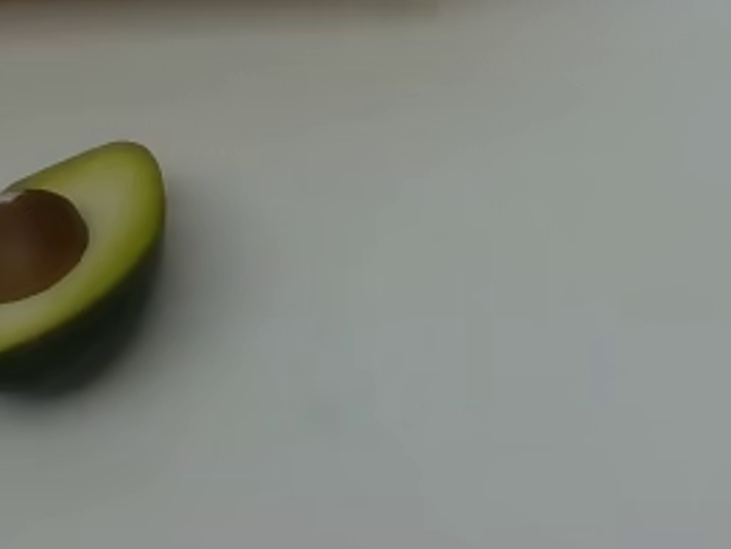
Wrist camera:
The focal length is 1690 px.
straight-line distance the halved avocado at pixel [34, 263] to the spot at pixel [442, 71]:
14.9 cm
range to the halved avocado at pixel [34, 263]:
44.4 cm
3D distance between the spot at pixel [205, 503] and the spot at pixel [375, 305]:
7.3 cm
